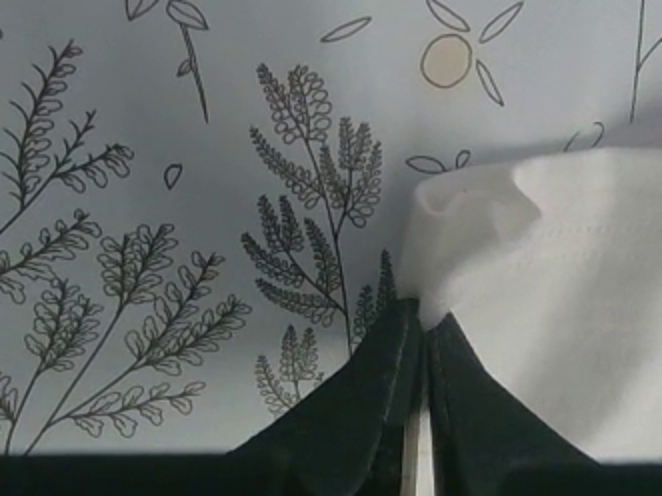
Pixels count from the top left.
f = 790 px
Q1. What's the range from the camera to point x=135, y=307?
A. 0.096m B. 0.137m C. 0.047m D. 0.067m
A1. B.

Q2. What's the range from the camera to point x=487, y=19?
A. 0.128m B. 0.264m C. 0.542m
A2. A.

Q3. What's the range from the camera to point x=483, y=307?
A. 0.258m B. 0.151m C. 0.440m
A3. B.

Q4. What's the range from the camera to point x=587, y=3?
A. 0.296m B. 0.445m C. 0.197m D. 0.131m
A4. D.

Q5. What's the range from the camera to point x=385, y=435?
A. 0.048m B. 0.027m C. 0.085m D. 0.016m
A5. C.

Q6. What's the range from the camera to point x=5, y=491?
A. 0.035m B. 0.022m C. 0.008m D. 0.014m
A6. A.

